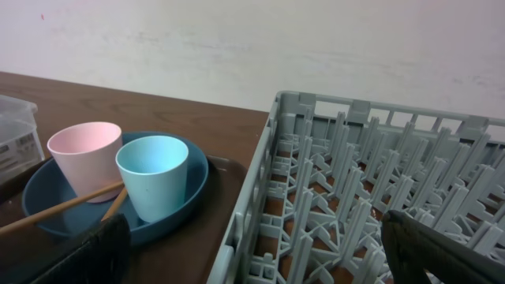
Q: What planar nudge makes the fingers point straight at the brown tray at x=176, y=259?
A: Left 7.9cm; down 15.4cm
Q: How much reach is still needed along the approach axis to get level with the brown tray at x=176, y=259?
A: 12.1cm
